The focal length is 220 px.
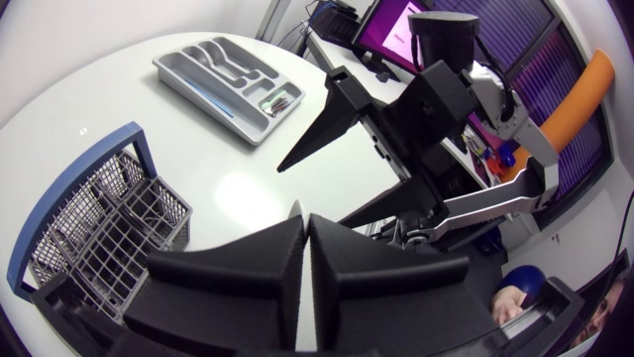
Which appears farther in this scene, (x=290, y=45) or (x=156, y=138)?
(x=290, y=45)

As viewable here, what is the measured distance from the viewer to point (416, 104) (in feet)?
0.466

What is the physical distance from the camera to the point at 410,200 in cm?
15.9

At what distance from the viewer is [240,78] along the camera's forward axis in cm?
54.3

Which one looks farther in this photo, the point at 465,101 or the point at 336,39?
the point at 336,39

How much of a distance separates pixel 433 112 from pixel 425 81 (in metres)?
0.022

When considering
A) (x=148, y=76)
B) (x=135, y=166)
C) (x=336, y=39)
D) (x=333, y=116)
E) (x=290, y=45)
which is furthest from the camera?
(x=290, y=45)

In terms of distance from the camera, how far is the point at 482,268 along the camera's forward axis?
5.841 feet

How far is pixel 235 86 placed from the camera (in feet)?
1.823

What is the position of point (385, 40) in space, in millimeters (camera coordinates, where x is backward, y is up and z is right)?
(-1076, 683, 438)

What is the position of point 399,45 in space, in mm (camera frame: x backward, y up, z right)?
(-1130, 695, 547)

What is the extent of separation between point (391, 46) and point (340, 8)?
1.225ft

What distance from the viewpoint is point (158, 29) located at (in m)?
0.560

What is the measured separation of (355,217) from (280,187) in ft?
0.981

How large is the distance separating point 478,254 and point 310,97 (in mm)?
2651

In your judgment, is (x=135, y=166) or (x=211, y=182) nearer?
(x=135, y=166)

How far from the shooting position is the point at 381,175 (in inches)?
25.22

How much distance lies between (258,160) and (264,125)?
95 millimetres

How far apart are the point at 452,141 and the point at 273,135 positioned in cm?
127.6

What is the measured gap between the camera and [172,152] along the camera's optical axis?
38.1cm

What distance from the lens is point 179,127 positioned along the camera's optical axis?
1.379ft

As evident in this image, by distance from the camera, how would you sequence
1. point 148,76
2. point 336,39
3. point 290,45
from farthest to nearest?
point 290,45, point 336,39, point 148,76

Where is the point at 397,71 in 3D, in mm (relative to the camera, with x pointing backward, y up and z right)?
(-1529, 689, 690)
